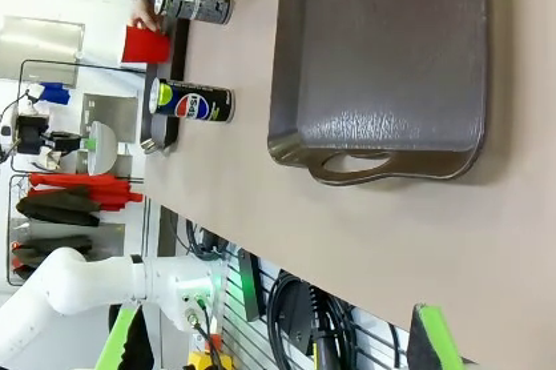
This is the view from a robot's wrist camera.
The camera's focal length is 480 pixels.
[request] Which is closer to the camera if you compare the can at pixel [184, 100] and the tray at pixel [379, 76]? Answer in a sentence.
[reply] Of the can at pixel [184, 100] and the tray at pixel [379, 76], the shallower in depth is the tray.
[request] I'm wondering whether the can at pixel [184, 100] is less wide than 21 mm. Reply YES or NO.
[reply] NO
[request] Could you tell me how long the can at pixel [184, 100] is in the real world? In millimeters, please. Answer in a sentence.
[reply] The longest visible dimension of the can at pixel [184, 100] is 120 mm.
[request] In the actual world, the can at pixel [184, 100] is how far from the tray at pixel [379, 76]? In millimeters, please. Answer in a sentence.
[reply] The vector from the can at pixel [184, 100] to the tray at pixel [379, 76] has a length of 345 mm.
